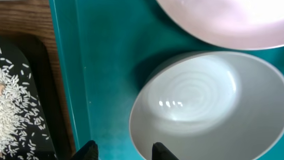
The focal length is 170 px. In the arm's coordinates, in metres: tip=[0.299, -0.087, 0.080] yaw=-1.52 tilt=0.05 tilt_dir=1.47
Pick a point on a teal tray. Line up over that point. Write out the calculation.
Teal tray: at (100, 74)
Going straight down, the gripper lands at: (129, 87)
Offset right in the image ≈ -0.028 m
Offset up in the image ≈ 0.013 m
Image right, in the arm's axes = (cos(yaw), sin(yaw)) = (cos(-1.52), sin(-1.52)) = (0.051, -0.999)
Image up, in the arm's axes = (-sin(yaw), cos(yaw)) = (0.999, 0.051)
Move = offset right × image right + offset up × image up = -0.028 × (0.051, -0.999) + 0.013 × (0.999, 0.051) = (0.012, 0.029) m
New position = tip + move = (0.299, -0.087) + (0.012, 0.029) = (0.311, -0.058) m
Distance to move = √(0.012² + 0.029²) = 0.031 m
Lined up to begin with (within 0.02 m)? 0.031 ≥ 0.02, so no
